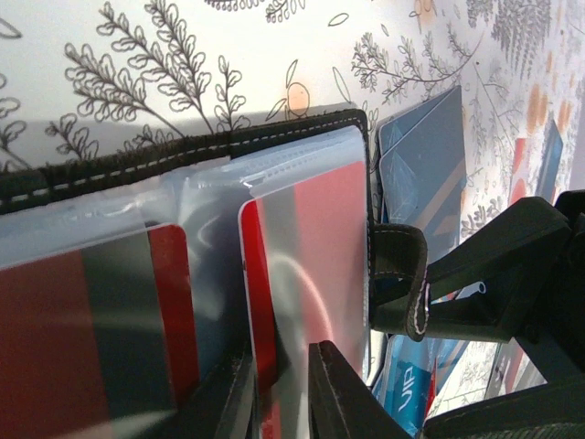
camera-to-point (x=368, y=401) distance (centimeters) ... 6.3
closest between point (x=448, y=229) and point (x=367, y=393) ... point (x=367, y=393)
point (x=323, y=238) distance to camera (centimeters) ... 10.7
depth excess of point (x=556, y=284) over point (x=132, y=409) (centimeters) ... 8.8
depth reading for point (x=151, y=275) (centimeters) ... 6.9
